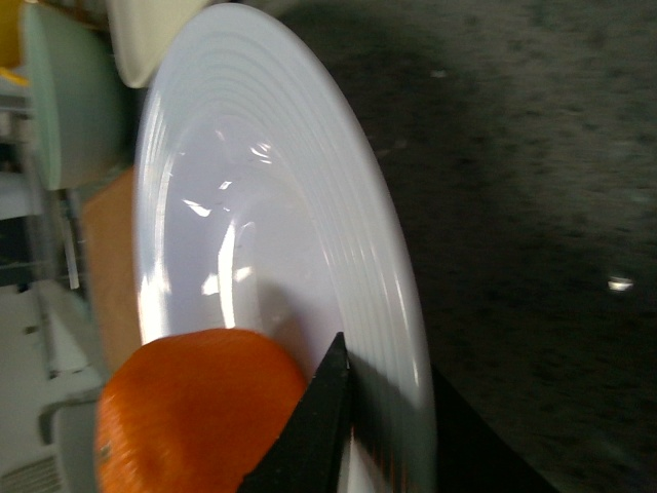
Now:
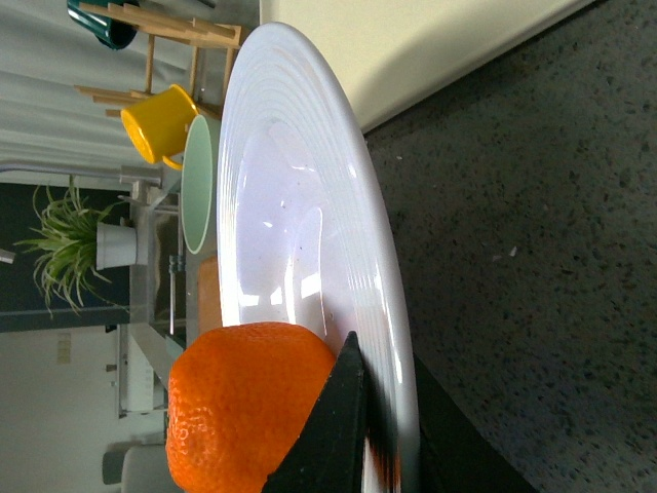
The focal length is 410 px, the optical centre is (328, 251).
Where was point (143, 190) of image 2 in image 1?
[14, 124]
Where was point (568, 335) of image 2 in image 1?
[469, 246]
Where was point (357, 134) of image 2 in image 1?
moved
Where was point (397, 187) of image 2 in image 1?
hidden
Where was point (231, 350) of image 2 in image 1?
moved
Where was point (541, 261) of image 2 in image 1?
[435, 150]
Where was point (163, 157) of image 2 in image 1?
[2, 69]
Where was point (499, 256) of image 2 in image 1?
[386, 150]
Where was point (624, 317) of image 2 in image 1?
[538, 215]
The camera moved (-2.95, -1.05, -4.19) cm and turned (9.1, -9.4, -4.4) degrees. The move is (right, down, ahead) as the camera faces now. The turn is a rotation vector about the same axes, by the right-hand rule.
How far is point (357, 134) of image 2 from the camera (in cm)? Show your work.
In image 1: it moved, so can't triangulate
Depth ≈ 7.8 cm
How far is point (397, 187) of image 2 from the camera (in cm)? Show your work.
In image 1: hidden, so can't triangulate
Depth ≈ 21.8 cm
